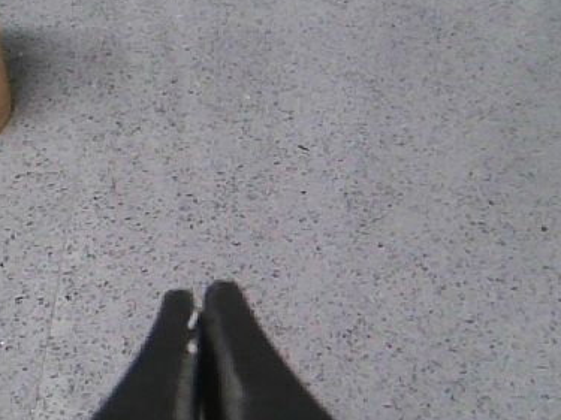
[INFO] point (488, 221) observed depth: 38.5 centimeters.
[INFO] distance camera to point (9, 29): 46.1 centimeters.
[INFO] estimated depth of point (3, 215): 35.9 centimeters.
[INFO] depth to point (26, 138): 39.5 centimeters.
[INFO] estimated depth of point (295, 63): 46.0 centimeters.
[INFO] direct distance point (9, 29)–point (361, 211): 26.0 centimeters.
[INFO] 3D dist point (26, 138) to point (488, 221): 24.8 centimeters.
